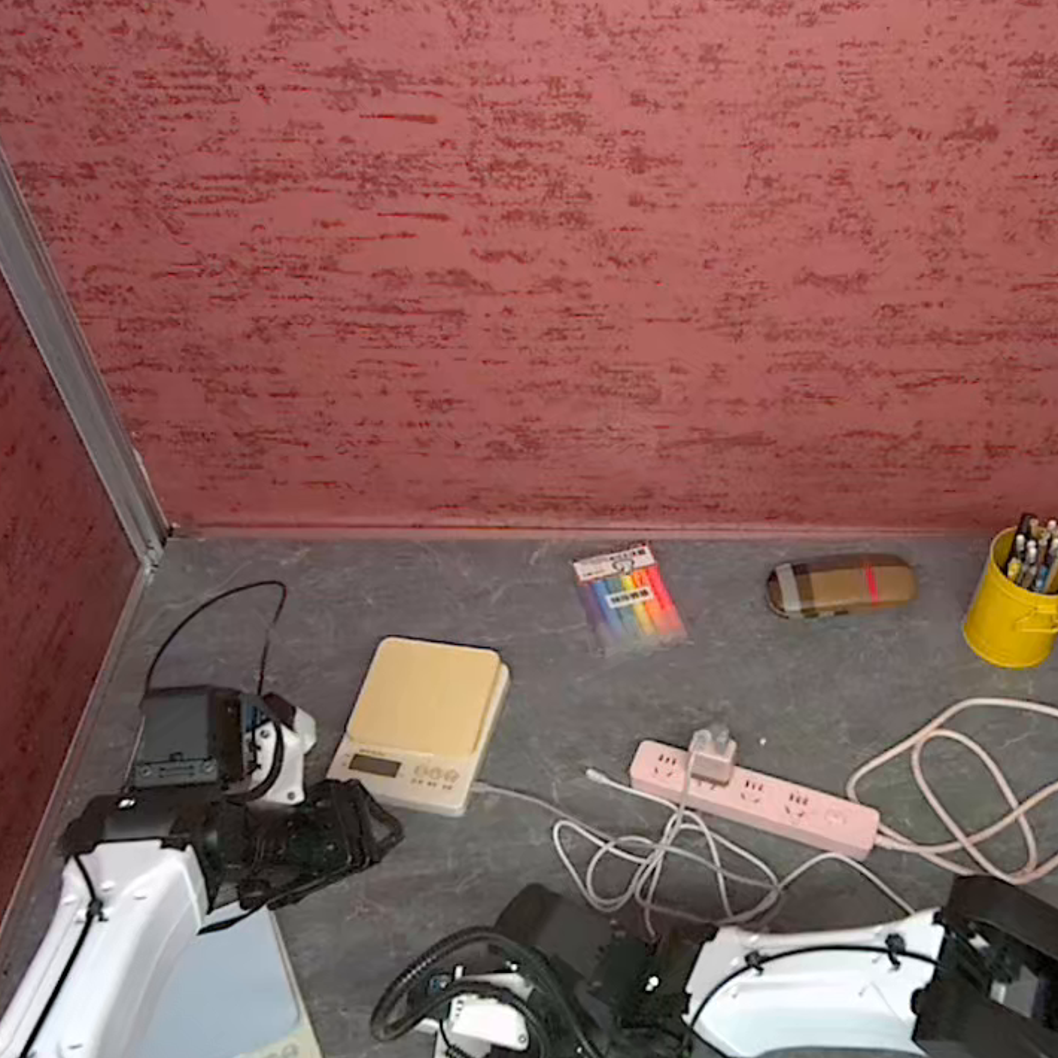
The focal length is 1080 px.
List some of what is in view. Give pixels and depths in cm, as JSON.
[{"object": "yellow pen cup", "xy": [1011, 625], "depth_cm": 107.1}, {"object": "pens in cup", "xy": [1039, 553], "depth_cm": 99.2}, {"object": "brown plaid pencil case", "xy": [845, 580], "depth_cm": 117.7}, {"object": "rainbow highlighter pack", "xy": [631, 598], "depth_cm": 115.1}, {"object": "white grey kitchen scale", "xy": [260, 1057], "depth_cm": 84.6}]
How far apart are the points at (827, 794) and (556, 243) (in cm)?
56.2
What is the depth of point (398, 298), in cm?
103.0
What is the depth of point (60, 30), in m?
0.85
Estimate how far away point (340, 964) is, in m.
0.91
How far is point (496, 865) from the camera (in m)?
0.98
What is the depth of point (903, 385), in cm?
110.0
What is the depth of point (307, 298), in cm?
103.3
